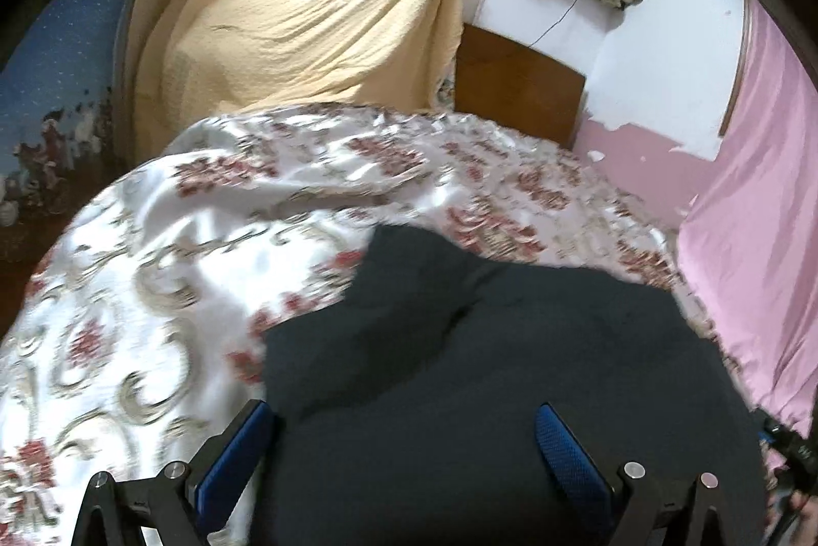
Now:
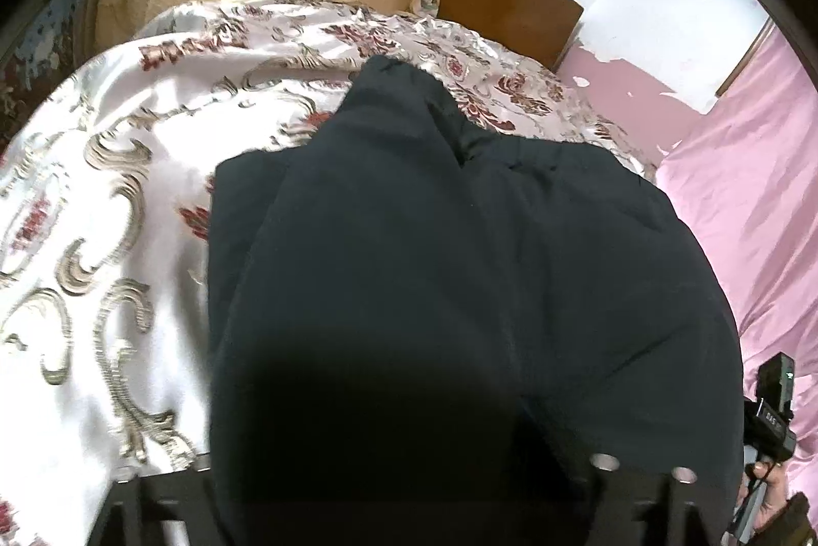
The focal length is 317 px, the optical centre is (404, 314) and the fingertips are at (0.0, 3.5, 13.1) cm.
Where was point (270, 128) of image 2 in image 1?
[304, 271]
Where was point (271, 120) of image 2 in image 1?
[303, 261]
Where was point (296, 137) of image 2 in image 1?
[326, 282]
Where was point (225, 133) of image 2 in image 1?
[263, 273]
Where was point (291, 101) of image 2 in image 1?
[320, 239]
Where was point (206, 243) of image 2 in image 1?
[256, 390]
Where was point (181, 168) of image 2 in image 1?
[225, 308]
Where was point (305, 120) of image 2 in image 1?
[334, 261]
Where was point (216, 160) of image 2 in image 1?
[255, 303]
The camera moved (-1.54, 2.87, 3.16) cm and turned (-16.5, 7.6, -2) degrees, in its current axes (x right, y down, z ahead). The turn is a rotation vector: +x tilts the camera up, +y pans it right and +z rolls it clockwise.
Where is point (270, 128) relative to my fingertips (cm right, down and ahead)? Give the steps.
Same point in image 1: (304, 271)
Lens distortion: too large to triangulate
Depth: about 19.0 cm
Right of the camera: about -9.9 cm
Down from the camera: about -13.8 cm
From the fingertips = (right, down, depth) - fingertips = (-9.9, -13.8, 19.0) - (0.0, 3.5, 13.1) = (-9.9, -17.3, 5.9) cm
Would the fingertips close on that exact spot? no
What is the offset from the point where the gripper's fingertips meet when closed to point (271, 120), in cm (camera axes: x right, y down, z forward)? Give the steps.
Same point in image 1: (303, 261)
Lens distortion: too large to triangulate
Depth: about 19.4 cm
Right of the camera: about -10.3 cm
Down from the camera: about -14.9 cm
From the fingertips = (right, down, depth) - fingertips = (-10.3, -14.9, 19.4) - (0.0, 3.5, 13.1) = (-10.3, -18.4, 6.3) cm
Would the fingertips close on that exact spot? no
